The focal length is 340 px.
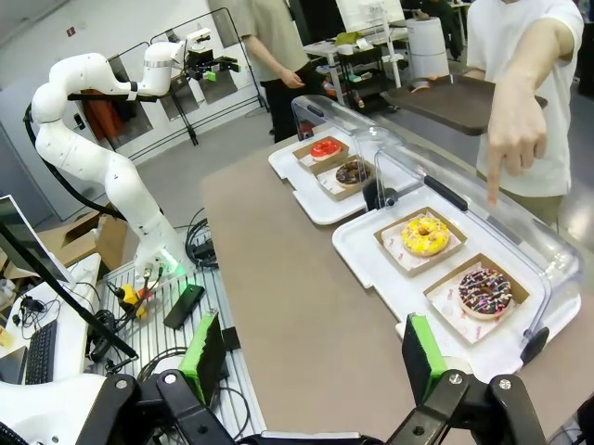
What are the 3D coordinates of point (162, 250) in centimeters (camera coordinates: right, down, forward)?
(-42.3, 6.5, 100.0)

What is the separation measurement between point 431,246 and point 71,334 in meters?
1.064

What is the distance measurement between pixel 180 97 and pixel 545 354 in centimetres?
425.0

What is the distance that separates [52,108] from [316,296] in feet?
2.623

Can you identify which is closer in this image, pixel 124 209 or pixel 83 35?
pixel 124 209

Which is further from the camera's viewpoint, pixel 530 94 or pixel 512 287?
pixel 512 287

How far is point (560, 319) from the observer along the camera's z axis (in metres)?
0.421

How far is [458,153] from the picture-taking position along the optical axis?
2.342 metres

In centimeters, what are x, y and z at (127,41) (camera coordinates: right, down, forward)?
(-190.1, -211.0, 301.2)

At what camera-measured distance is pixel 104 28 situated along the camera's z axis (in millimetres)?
2821

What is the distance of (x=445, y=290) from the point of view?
0.555 metres

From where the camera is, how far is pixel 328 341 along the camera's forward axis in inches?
22.14

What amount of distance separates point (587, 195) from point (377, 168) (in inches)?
79.02

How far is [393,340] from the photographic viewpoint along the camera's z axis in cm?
52.4

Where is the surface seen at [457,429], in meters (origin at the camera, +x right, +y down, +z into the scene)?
(0.225, 0.282, 0.381)

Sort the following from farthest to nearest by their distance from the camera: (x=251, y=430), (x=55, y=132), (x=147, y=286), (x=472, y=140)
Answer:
(x=472, y=140) > (x=147, y=286) > (x=55, y=132) > (x=251, y=430)

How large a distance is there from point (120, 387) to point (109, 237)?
2.840 metres

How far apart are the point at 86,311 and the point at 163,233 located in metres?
0.429

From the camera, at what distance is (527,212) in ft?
1.404

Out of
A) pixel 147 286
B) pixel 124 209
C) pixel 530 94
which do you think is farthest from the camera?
pixel 147 286

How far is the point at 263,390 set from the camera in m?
0.522

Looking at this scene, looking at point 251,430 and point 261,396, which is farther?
point 251,430

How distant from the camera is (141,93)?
0.909m
